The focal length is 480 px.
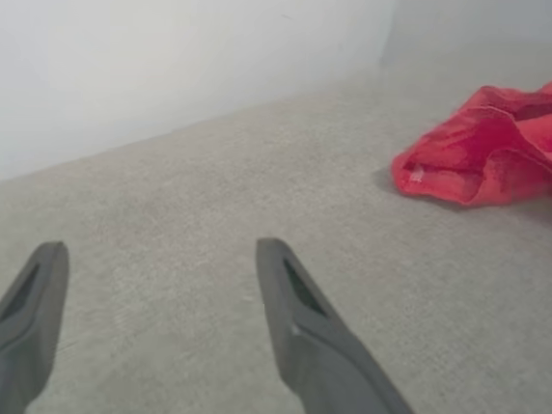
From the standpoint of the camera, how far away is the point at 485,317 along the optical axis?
0.230 m

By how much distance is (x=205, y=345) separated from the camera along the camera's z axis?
20.5 centimetres

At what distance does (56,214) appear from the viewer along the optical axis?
263 millimetres

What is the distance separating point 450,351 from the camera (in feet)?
0.706

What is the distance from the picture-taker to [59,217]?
261 millimetres

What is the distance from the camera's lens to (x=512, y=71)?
45.1 centimetres

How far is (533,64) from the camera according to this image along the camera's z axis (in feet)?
1.534

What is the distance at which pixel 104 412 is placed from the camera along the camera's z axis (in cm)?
18.0
